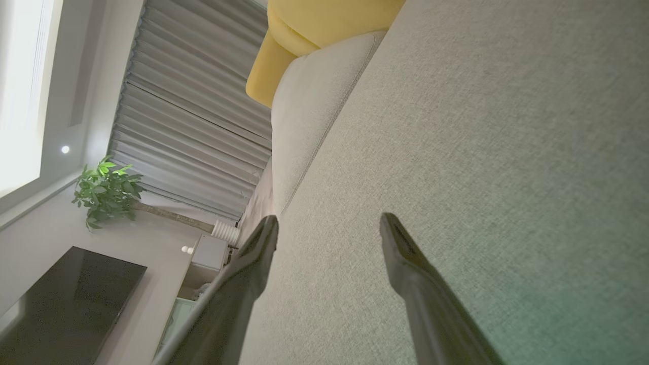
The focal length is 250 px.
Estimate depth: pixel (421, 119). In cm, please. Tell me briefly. 20.3 cm, roughly.
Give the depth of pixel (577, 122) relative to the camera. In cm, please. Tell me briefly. 11.1 cm, roughly.
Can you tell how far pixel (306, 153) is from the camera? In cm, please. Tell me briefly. Around 63.9 cm.
